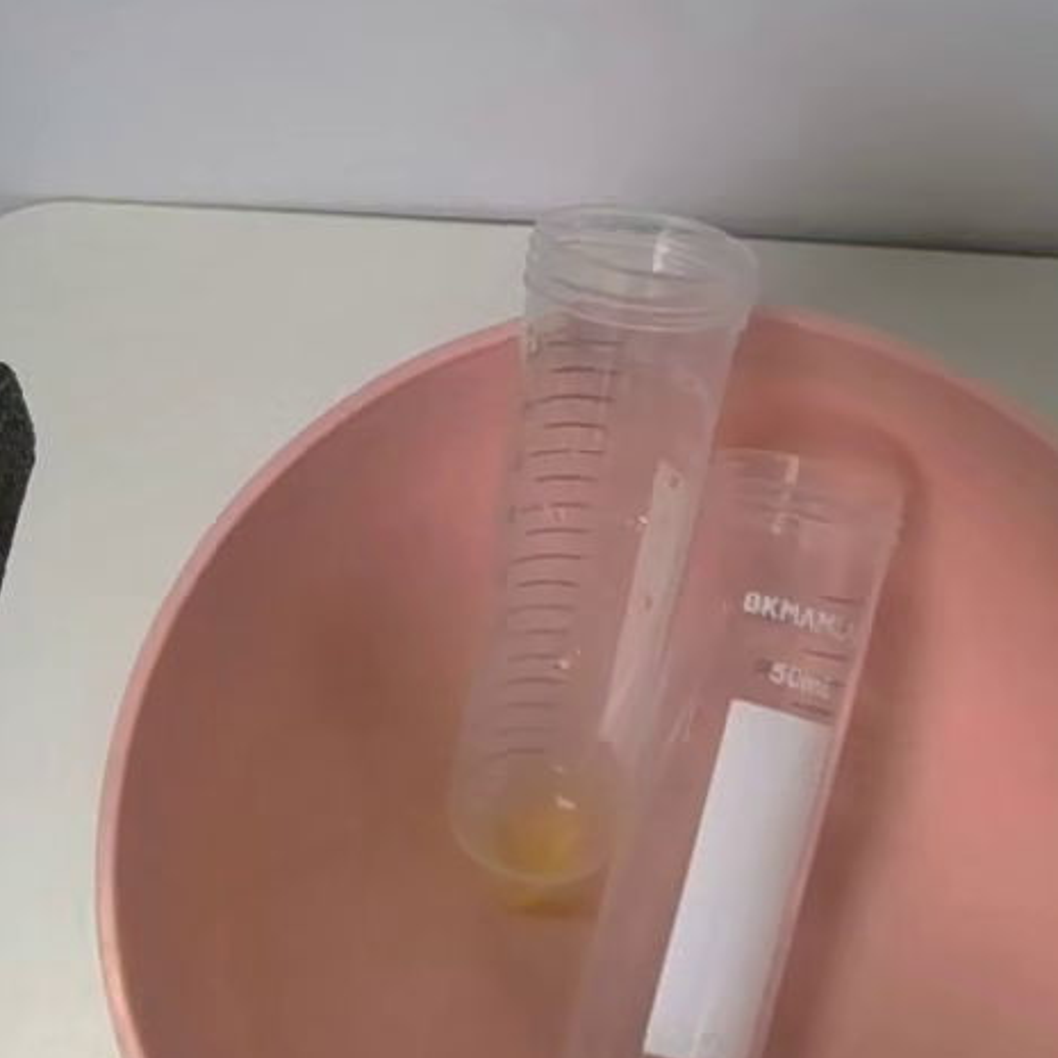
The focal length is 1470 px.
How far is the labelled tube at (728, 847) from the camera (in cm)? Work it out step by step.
Physical span ≈ 2.5 cm
Opposite edges: (636, 824), (806, 868)
Span in the image = √((806 − 636)² + (868 − 824)²) = 176 px
Distance = focal length × physical span ÷ span in the image = 1470 × 2.5 ÷ 176 = 20.9 cm
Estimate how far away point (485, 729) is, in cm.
25.3
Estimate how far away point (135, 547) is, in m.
0.30
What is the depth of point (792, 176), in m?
0.29
